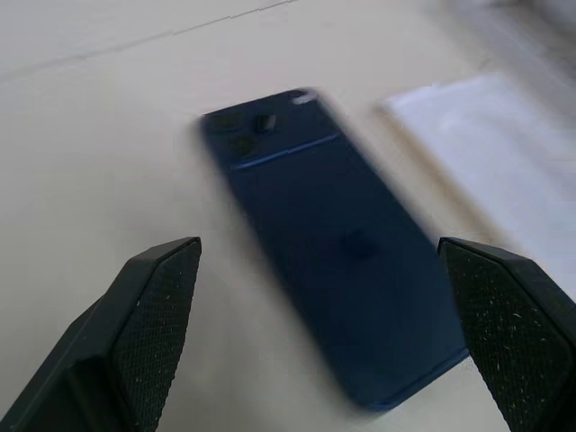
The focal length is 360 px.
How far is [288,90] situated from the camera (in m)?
0.204

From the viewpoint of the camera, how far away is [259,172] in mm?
171

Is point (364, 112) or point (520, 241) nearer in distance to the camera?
point (520, 241)

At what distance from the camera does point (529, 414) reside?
0.065 m

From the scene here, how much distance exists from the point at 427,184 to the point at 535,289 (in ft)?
0.382

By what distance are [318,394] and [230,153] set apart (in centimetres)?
11.5

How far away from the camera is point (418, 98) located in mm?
211

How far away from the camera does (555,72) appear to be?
23.4 cm

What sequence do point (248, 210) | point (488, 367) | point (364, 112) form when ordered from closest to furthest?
1. point (488, 367)
2. point (248, 210)
3. point (364, 112)

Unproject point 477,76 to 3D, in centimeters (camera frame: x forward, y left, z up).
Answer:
(23.0, -12.2, 9.1)

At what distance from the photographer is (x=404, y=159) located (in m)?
0.186

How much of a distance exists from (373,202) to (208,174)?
0.081 metres

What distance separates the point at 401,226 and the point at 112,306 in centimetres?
12.9

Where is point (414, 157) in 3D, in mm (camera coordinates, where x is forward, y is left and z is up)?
(186, -65, 31)

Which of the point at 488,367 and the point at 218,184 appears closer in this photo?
the point at 488,367

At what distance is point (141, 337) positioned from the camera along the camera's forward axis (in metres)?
0.064

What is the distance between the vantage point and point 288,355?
0.125 m

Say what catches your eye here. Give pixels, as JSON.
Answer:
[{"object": "phone", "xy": [328, 256]}]
